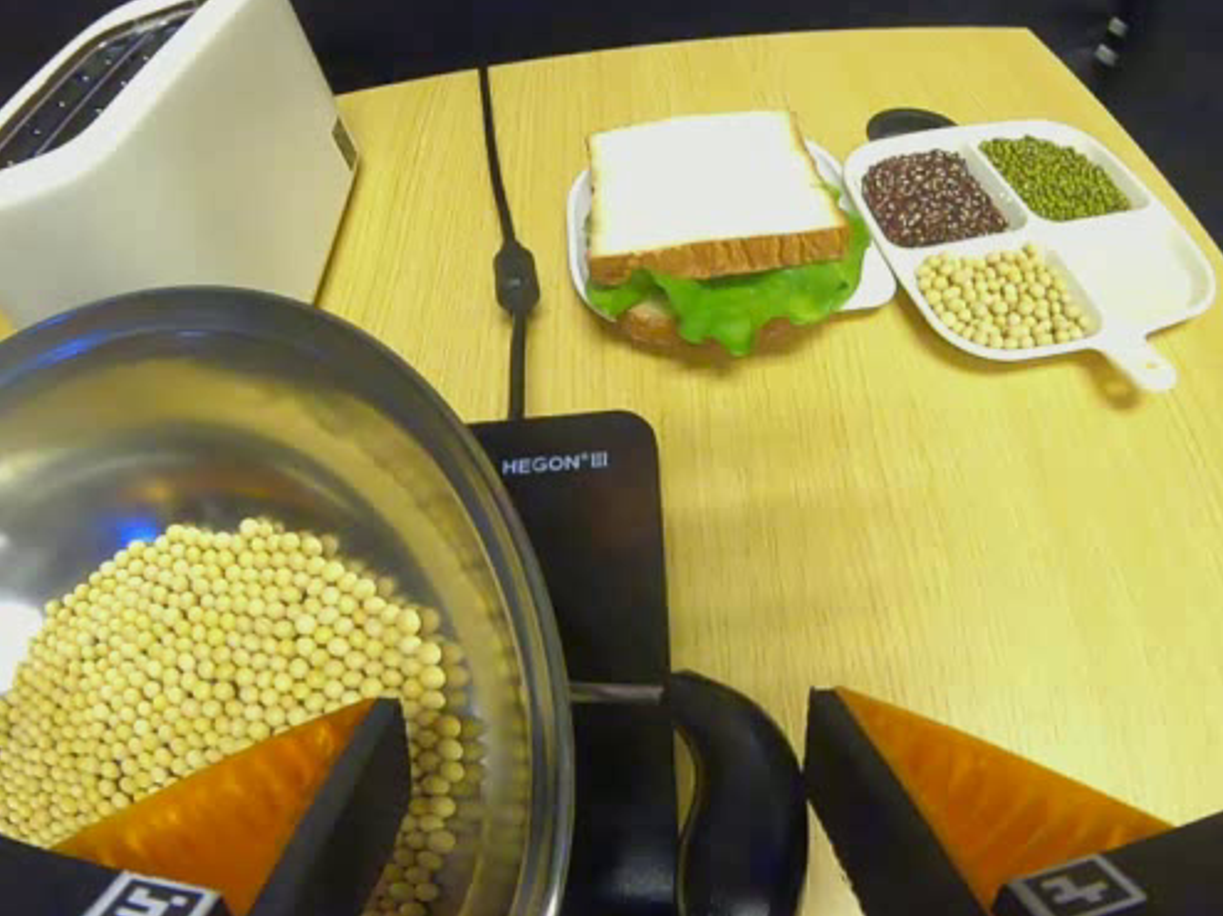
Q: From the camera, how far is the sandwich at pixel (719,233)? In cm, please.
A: 30.0 centimetres
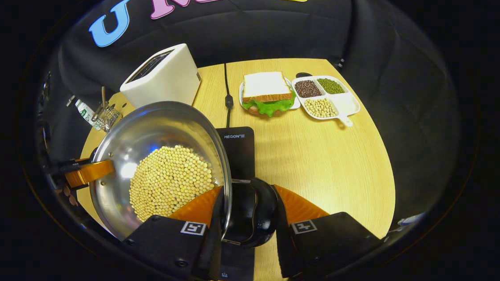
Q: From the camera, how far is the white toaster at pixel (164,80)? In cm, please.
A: 24.4 centimetres
